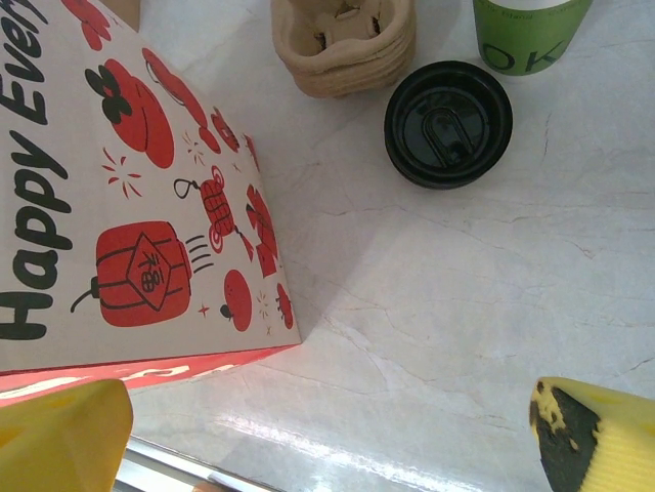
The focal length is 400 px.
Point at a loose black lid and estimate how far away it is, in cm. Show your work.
Pixel: (448, 123)
Edge pixels: (448, 60), (448, 189)
Apparent size = 189 - 60 = 129 px
Actual size ~ 9.3 cm
Distance = focal length * actual size / apparent size = 400 * 9.3 / 129 = 28.8 cm
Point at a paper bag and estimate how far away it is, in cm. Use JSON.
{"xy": [123, 205], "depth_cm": 16.5}
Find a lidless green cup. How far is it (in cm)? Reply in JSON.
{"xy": [530, 36], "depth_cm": 25.9}
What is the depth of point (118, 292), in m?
0.153
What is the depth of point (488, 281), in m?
0.304
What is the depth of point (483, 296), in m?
0.303
